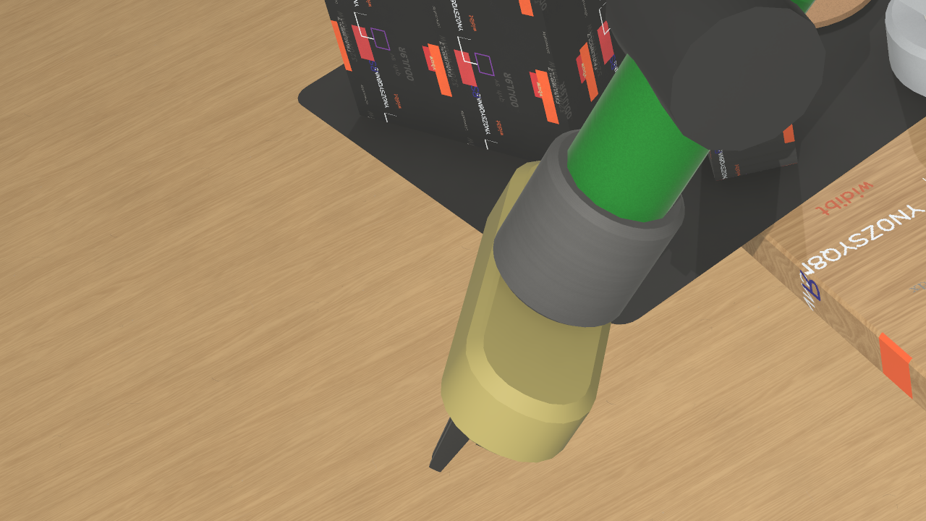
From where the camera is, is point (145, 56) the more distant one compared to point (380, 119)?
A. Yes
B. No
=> A
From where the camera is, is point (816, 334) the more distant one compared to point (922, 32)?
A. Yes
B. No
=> A
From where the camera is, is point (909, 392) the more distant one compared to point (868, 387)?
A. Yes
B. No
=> B
